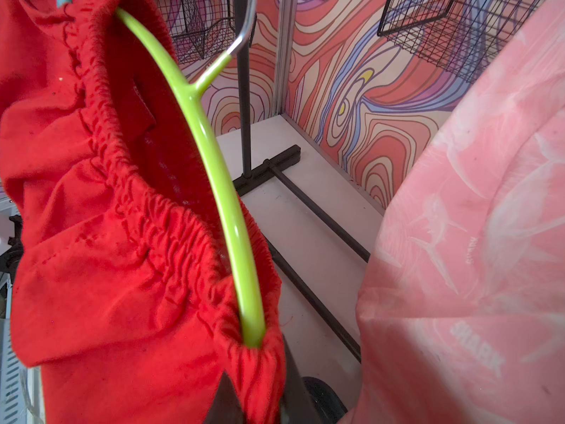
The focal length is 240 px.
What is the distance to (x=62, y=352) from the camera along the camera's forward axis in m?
0.097

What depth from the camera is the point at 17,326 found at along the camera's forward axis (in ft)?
0.336

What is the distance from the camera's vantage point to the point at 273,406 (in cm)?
6.1

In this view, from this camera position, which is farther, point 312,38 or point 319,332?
point 312,38

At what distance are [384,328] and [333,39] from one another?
0.677 m

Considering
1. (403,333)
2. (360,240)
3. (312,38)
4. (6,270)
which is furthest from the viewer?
(312,38)

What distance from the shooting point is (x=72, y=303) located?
10.3cm

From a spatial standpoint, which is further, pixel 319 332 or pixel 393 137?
pixel 393 137

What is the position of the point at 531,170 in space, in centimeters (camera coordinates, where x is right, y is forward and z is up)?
(18.2, 19.7, 2.8)

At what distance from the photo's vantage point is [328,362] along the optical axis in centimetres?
44.5

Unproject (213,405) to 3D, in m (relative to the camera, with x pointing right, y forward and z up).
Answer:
(-0.018, 0.060, -0.047)

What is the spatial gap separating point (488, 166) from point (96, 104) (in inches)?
12.23

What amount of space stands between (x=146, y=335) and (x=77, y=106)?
0.414 feet

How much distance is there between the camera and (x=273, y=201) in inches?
25.52

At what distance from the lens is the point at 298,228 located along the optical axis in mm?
608

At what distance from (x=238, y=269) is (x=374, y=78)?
640 millimetres

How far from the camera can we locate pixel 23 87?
13.5cm

